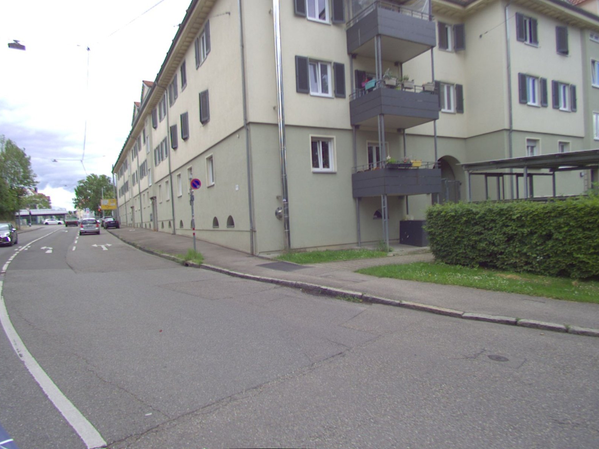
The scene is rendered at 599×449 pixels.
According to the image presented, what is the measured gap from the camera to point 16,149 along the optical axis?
156ft

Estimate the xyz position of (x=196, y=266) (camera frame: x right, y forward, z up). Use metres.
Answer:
(-3.55, 12.65, -1.40)

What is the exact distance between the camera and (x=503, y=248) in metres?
9.52

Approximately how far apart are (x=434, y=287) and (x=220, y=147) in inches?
449

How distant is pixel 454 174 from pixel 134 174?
117ft

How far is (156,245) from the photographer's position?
19739 millimetres

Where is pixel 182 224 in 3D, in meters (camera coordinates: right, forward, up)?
(-7.74, 24.18, 0.00)

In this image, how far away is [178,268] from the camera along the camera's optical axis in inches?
511

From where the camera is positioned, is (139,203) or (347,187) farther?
(139,203)

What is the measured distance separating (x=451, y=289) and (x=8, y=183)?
217ft

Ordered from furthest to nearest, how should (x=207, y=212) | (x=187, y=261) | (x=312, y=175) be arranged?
(x=207, y=212), (x=312, y=175), (x=187, y=261)

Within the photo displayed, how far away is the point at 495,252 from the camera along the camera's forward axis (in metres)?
9.82

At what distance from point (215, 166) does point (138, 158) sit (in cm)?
2578

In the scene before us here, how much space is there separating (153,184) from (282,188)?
2076cm

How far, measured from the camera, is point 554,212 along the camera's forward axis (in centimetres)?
850

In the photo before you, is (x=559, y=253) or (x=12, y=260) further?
(x=12, y=260)

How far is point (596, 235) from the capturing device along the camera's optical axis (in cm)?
793

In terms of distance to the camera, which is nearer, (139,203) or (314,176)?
(314,176)

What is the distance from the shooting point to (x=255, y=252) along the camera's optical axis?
13.8m

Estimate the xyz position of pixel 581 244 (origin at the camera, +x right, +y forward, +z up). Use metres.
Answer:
(5.75, 8.13, -0.40)

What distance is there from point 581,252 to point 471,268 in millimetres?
2389

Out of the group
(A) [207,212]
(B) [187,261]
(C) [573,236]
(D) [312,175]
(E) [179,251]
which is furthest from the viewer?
(A) [207,212]

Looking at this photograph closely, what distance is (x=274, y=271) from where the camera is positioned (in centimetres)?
1089
